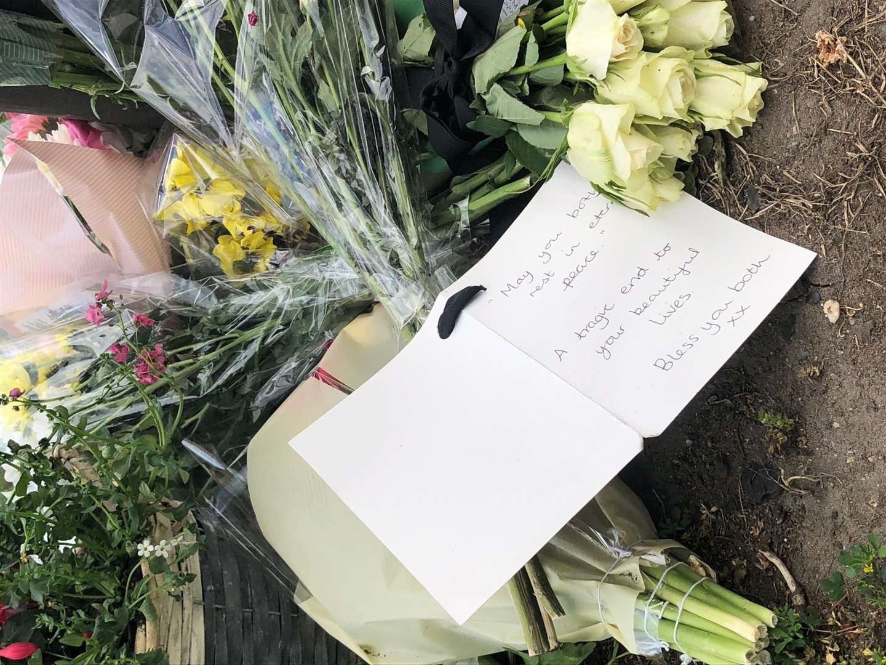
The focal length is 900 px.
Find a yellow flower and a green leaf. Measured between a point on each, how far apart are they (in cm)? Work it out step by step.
Yellow flower: at (243, 253), depth ≈ 64.4 cm
Green leaf: at (497, 60), depth ≈ 54.2 cm
Gap in the image plane ≈ 20.5 cm
Depth gap = 64.4 − 54.2 = 10.2 cm
Total distance = √(gap in the image plane² + depth gap²) = √(20.5² + 10.2²) = 22.9 cm
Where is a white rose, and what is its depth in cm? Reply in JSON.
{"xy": [652, 84], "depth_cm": 50.3}
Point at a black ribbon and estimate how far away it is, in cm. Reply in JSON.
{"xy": [455, 310], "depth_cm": 56.1}
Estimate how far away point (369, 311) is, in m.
0.665
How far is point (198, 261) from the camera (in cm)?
66.4
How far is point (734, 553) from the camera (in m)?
0.609
